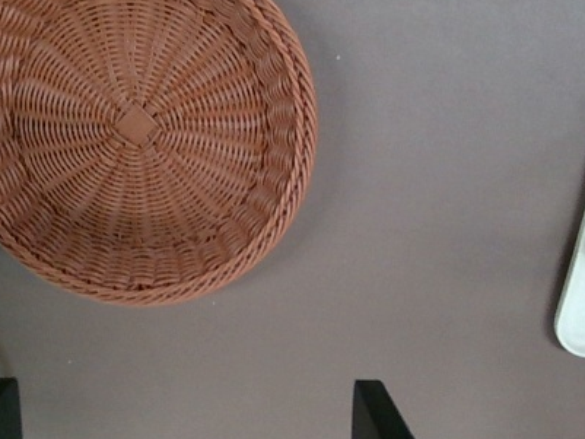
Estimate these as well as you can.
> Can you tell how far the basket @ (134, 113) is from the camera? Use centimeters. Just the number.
45.8
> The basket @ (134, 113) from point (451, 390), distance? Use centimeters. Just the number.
39.8
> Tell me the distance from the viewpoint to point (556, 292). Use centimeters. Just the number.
54.7
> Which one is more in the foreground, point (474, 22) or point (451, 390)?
point (474, 22)
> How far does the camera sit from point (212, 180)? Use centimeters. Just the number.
48.4
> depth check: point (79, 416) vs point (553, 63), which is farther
point (79, 416)
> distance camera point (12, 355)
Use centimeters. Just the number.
53.8
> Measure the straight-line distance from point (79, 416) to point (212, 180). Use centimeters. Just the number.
28.9
